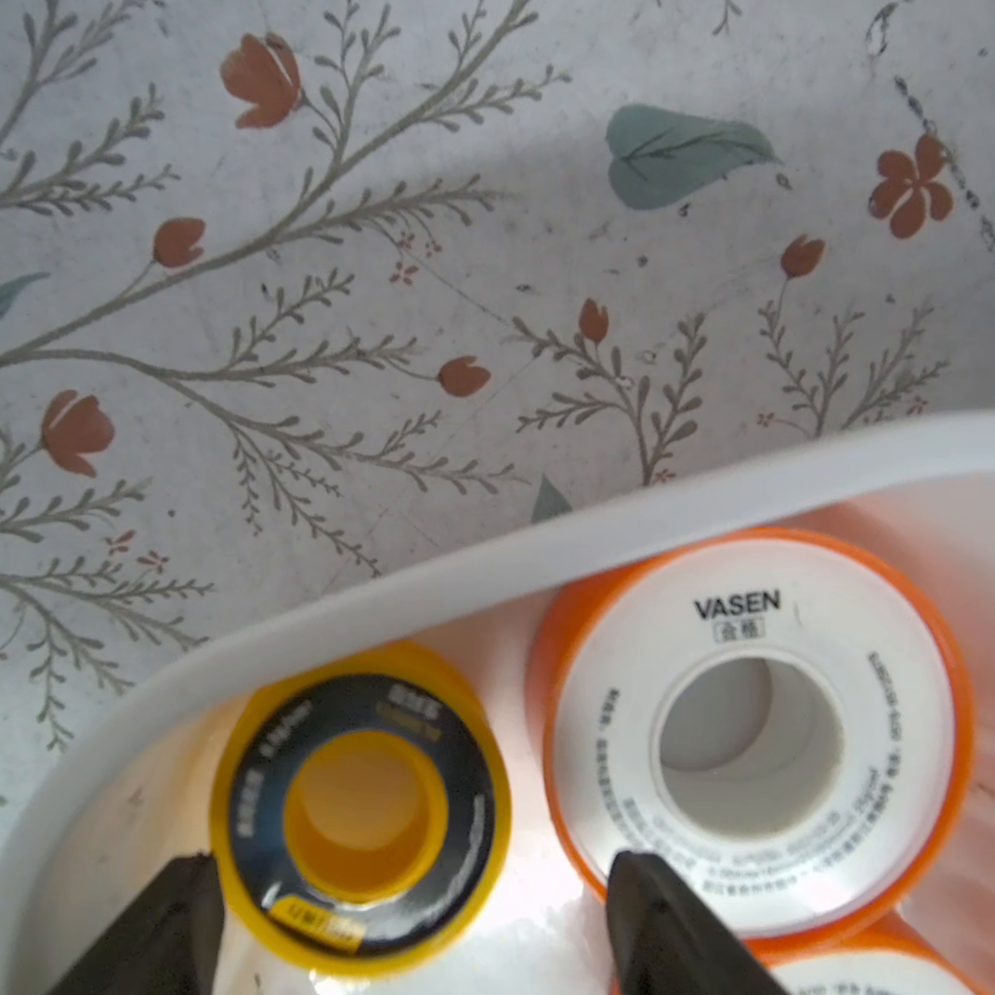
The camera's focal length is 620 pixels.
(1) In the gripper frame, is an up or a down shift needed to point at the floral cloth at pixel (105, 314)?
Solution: For pointing at the floral cloth at pixel (105, 314), the required vertical shift in the gripper's frame is up.
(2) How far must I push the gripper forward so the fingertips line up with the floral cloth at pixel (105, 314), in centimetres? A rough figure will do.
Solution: The axial distance from the jaws to the floral cloth at pixel (105, 314) is 6 centimetres.
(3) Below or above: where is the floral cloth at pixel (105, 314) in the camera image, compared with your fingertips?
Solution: The floral cloth at pixel (105, 314) appears above the fingertips in the camera image.
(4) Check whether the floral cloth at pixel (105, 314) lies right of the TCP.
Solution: nope
